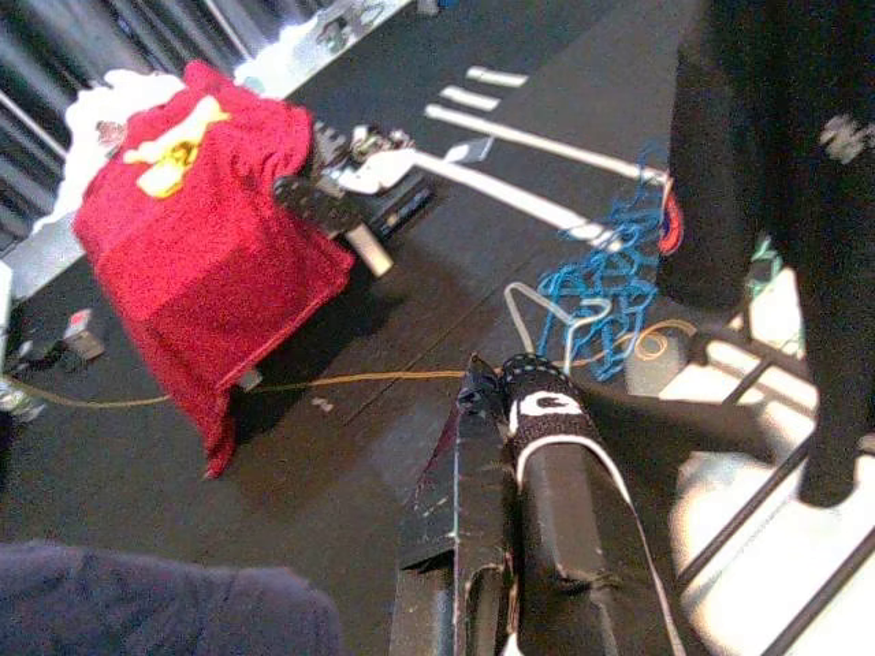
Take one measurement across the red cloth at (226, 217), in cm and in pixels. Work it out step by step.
Real span ~ 59.8 cm
Opposite edges: (140, 350), (299, 107)
Span in pixels = sqrt((299 - 140)**2 + (350 - 107)**2) = 290 px
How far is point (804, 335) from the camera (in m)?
0.460
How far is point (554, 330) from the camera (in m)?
1.071
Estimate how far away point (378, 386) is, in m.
1.184
